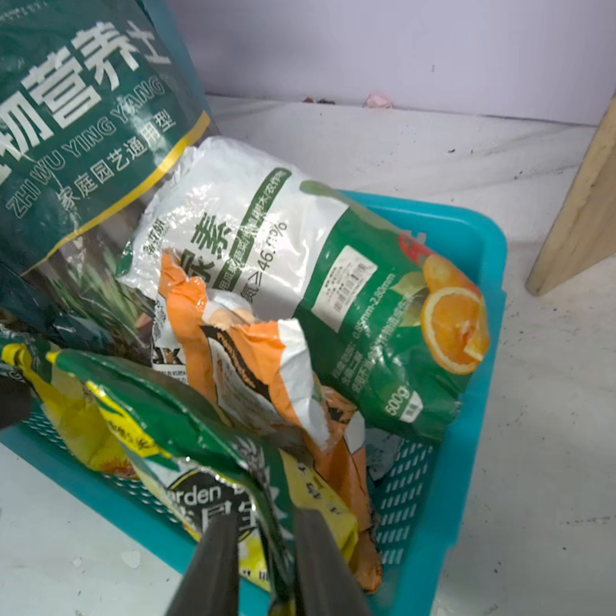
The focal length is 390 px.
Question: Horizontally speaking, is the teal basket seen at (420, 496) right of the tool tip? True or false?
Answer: True.

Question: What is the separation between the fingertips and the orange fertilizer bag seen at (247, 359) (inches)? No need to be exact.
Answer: 2

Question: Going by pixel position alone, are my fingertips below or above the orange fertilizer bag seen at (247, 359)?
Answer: Below.

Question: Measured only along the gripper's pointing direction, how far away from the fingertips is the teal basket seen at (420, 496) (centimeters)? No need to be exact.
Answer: 7

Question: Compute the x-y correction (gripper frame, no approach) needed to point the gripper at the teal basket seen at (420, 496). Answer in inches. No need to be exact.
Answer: 3 to the right, 3 down

